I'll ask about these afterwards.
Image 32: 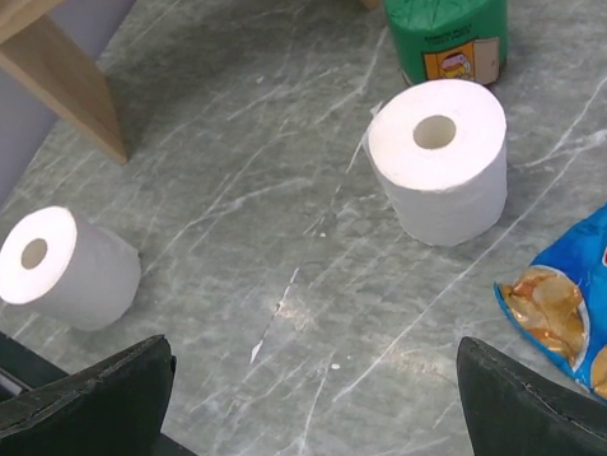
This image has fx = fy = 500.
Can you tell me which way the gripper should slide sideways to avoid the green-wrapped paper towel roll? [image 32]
left
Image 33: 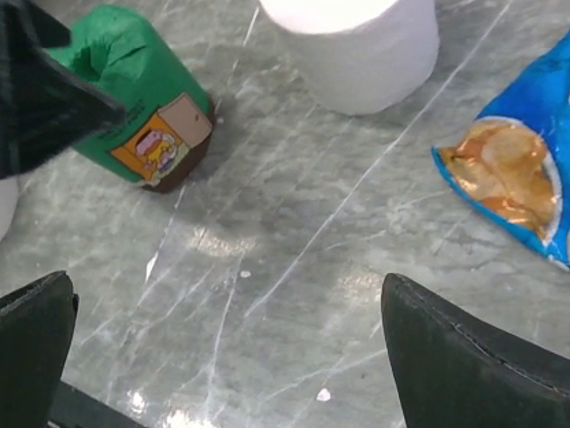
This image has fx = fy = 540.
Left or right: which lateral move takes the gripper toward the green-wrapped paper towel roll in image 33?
left
